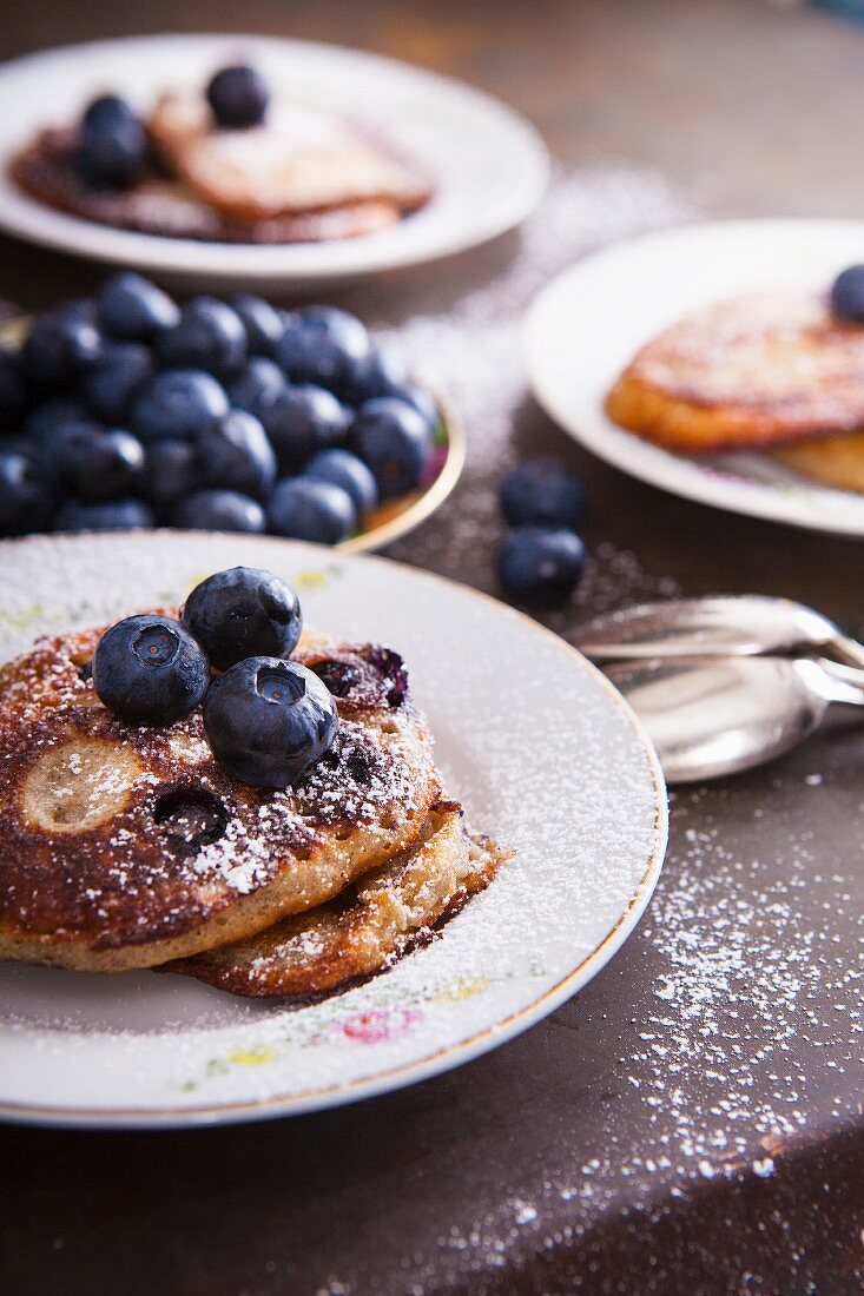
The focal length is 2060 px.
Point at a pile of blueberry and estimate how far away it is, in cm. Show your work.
Pixel: (245, 689)
Edges: (118, 622), (334, 734)
Apparent size = sqrt((334 - 118)^2 + (734 - 622)^2) = 243 px
True size ≈ 3.0 cm
Depth = focal length * true size / apparent size = 2060 * 3.0 / 243 = 25.4 cm
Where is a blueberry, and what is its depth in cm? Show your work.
Pixel: (269, 721)
Edges: (205, 699), (332, 742)
Apparent size = sqrt((332 - 205)^2 + (742 - 699)^2) = 134 px
True size ≈ 1.6 cm
Depth = focal length * true size / apparent size = 2060 * 1.6 / 134 = 24.6 cm
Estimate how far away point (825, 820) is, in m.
0.31
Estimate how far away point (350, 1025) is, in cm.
23.2
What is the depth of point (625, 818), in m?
0.26
